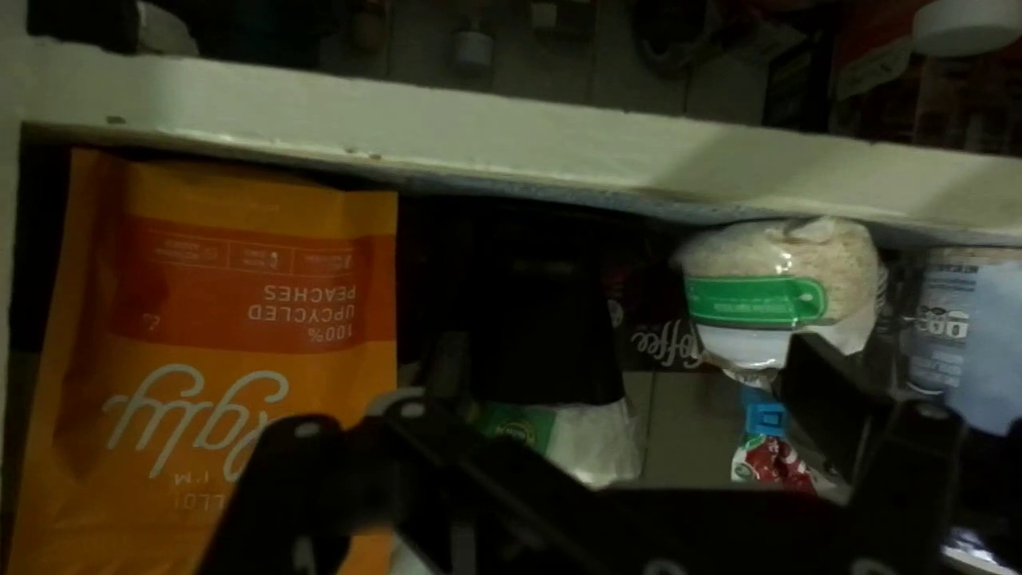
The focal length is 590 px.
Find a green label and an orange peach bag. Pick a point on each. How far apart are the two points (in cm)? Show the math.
Green label: pixel (771, 300), depth: about 21.4 cm
Orange peach bag: pixel (221, 324), depth: about 20.4 cm
Gap in the image plane: about 19.6 cm
Depth gap = 21.4 - 20.4 = 1.0 cm
Total distance = sqrt(gap in the image plane^2 + depth gap^2) = sqrt(19.6^2 + 1.0^2) = 19.6 cm
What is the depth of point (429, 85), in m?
0.461
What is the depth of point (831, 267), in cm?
19.9
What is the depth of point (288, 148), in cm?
16.5
